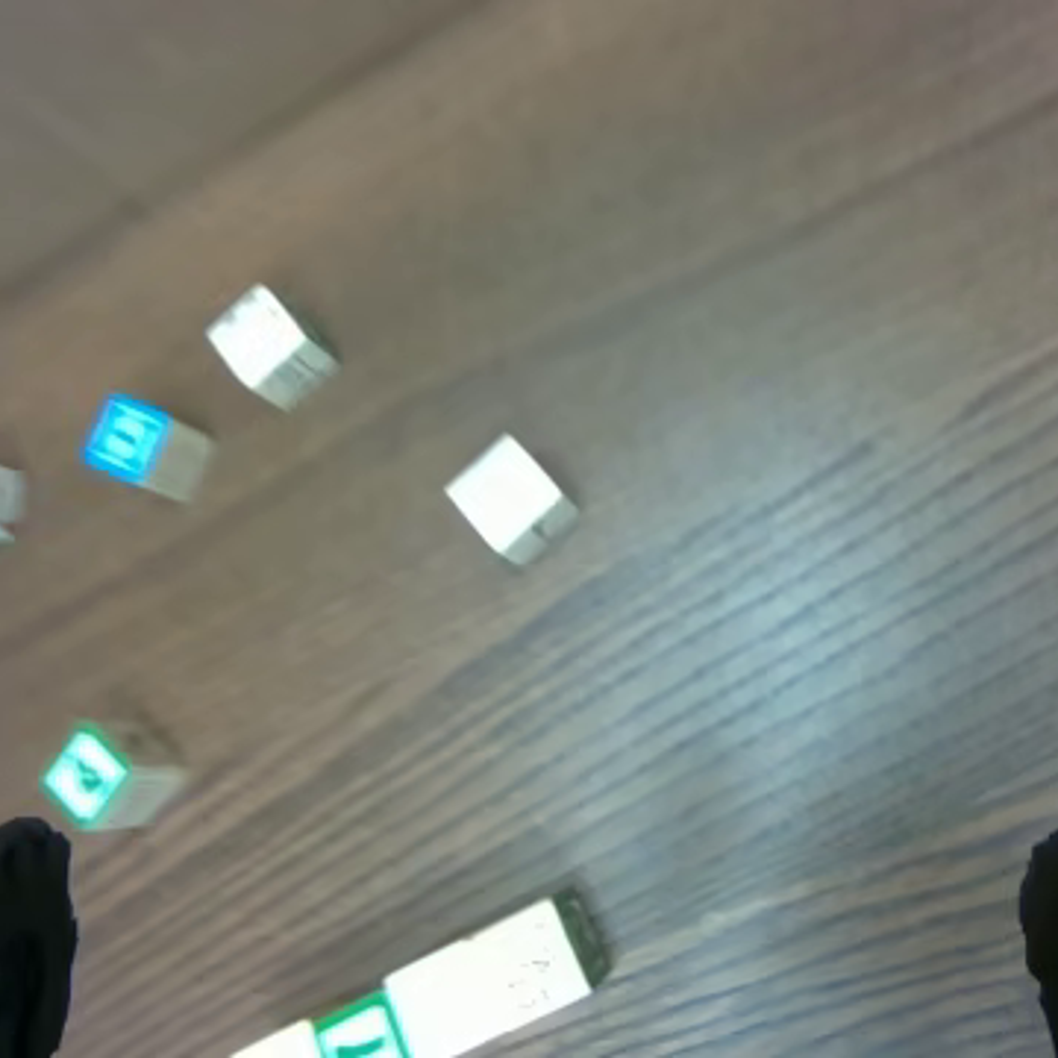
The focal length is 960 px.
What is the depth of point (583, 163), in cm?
38.1
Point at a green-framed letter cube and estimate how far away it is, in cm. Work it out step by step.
Position in the image: (113, 777)
Endpoints: (71, 733), (152, 815)
Size in pixels = sqrt((152 - 71)^2 + (815 - 733)^2) = 115 px
Physical size ≈ 4.3 cm
Distance = focal length * physical size / size in pixels = 960 * 4.3 / 115 = 35.9 cm
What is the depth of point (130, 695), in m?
0.380
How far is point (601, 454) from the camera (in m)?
0.351
